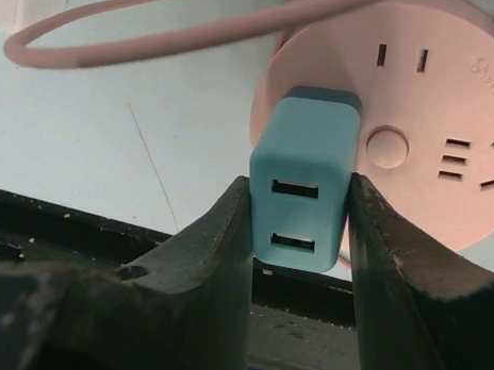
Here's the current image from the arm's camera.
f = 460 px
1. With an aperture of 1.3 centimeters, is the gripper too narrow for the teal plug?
Yes
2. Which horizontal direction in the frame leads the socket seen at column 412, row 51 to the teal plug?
Left
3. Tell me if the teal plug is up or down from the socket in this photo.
Down
